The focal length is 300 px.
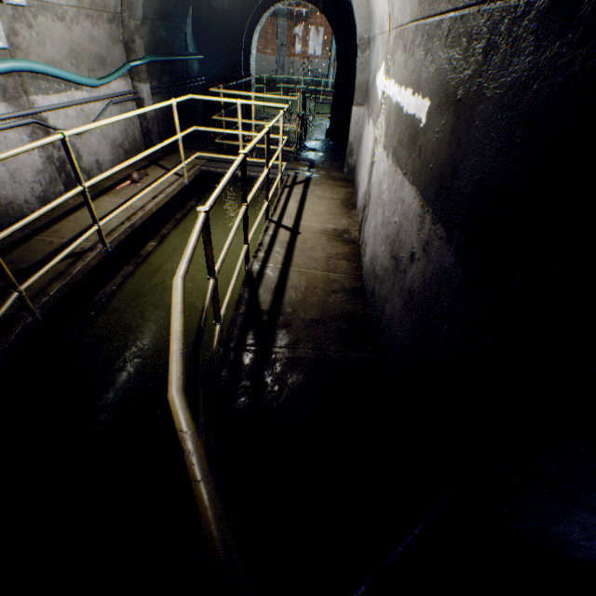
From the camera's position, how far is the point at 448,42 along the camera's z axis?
62.1 inches

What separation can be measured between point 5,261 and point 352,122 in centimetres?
582

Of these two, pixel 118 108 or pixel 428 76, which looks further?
pixel 118 108

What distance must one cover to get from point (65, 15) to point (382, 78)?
4.48 m

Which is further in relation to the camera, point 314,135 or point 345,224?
point 314,135

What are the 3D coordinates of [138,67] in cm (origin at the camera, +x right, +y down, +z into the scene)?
(-301, -434, 562)

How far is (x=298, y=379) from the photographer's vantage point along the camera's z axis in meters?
2.41

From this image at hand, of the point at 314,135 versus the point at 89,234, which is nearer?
the point at 89,234

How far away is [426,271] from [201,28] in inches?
455

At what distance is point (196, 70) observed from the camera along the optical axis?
9211 mm

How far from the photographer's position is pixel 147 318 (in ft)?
13.6

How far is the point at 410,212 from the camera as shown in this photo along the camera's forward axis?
2150 mm

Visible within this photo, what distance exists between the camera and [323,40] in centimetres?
2180

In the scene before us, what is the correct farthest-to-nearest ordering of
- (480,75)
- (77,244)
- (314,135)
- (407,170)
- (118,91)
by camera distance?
1. (314,135)
2. (118,91)
3. (77,244)
4. (407,170)
5. (480,75)

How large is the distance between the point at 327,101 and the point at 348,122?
12.8 m

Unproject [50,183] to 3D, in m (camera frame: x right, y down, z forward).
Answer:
(-3.64, -1.68, 4.38)

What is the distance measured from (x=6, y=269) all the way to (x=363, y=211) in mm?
3860

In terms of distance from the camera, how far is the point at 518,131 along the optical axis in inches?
44.1

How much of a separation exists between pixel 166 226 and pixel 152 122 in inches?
101

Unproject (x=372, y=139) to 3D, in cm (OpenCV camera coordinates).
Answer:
(103, -221, 414)

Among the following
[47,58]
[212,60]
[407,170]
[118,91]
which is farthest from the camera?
[212,60]

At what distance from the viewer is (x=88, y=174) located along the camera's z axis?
5.05 metres

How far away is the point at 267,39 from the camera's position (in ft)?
70.1
